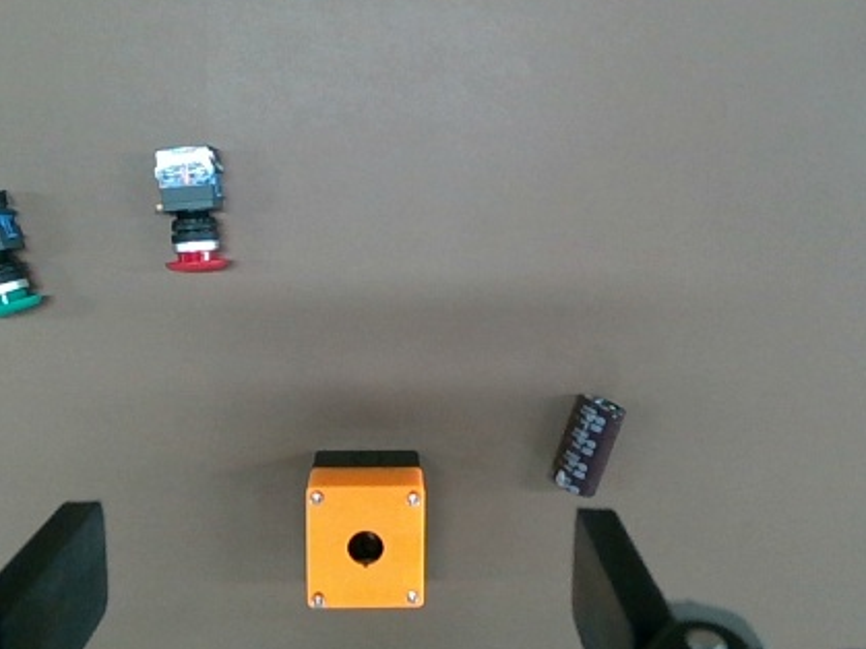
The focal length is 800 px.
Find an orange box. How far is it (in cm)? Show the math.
Location: (364, 501)
Opposite edges: (365, 451), (365, 606)
Size in the image = 606 - 451 = 155 px
Real size ≈ 9.6 cm
Depth = focal length * real size / size in the image = 800 * 9.6 / 155 = 49.5 cm
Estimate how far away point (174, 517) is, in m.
0.55
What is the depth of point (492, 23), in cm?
51.8
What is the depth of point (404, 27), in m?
0.52
